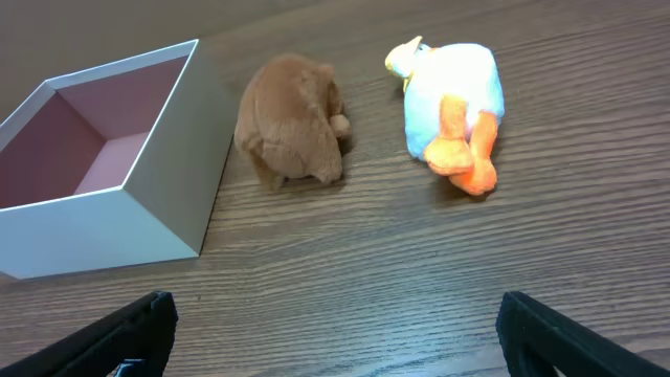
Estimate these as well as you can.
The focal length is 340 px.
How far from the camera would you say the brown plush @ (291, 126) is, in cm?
Roughly 25.6 cm

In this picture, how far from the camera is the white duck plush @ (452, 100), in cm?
Roughly 21.8 cm

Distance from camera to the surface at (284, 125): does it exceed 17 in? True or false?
False

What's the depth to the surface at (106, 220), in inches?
Roughly 9.0 in

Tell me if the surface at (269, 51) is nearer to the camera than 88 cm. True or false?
True

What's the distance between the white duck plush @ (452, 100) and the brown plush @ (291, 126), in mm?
Roughly 115 mm

